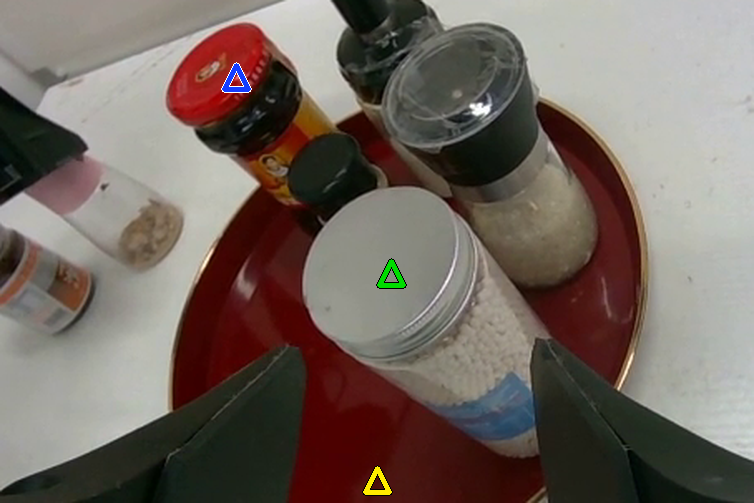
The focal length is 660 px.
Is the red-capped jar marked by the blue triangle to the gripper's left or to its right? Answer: left
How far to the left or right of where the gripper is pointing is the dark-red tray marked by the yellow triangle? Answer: 2.6 centimeters to the left
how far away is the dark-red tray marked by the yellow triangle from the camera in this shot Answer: 34.0 centimeters
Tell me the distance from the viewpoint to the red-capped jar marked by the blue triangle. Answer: 33.0 centimeters
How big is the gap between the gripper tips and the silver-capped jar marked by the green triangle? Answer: 5.9 centimeters
